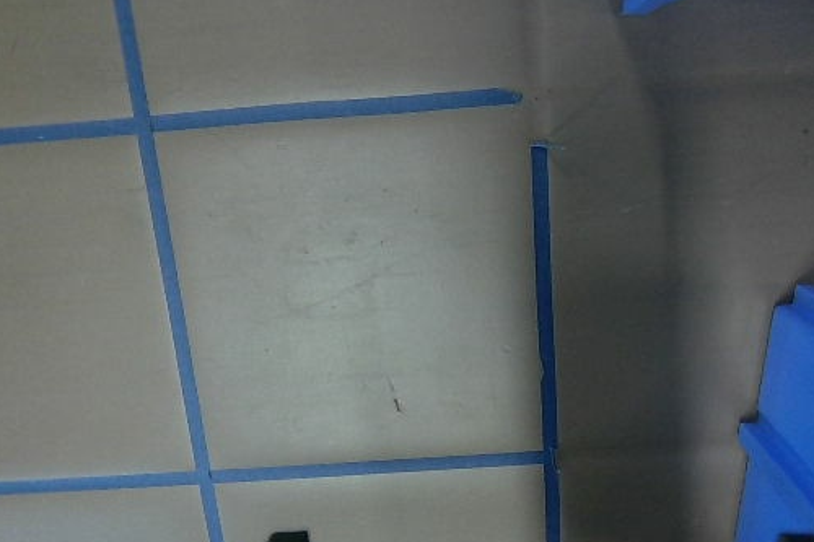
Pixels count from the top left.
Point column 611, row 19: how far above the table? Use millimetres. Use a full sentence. Relative to the table, the height of point column 611, row 19 is 0 mm.
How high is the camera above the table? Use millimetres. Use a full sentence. The camera is 471 mm above the table.
